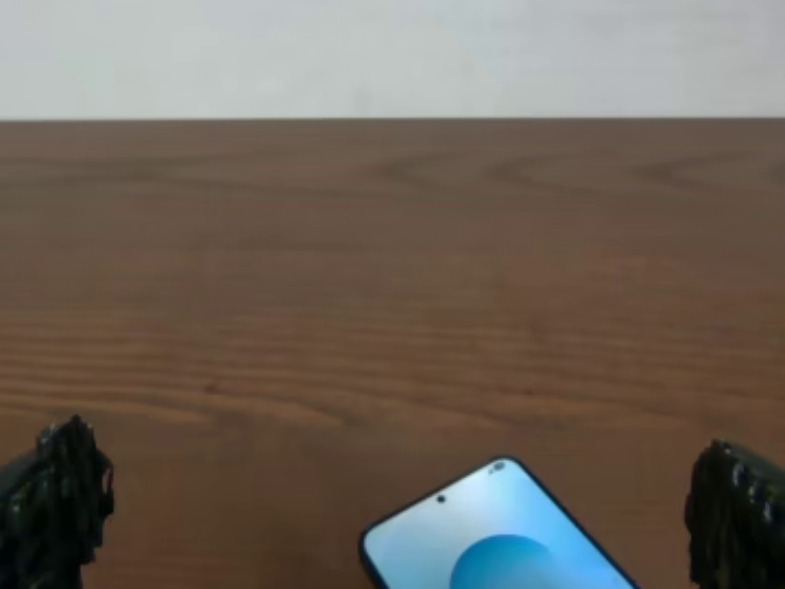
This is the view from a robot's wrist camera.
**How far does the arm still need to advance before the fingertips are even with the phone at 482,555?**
10.5 cm or so.

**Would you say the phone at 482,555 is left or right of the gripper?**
Right, no doubt.

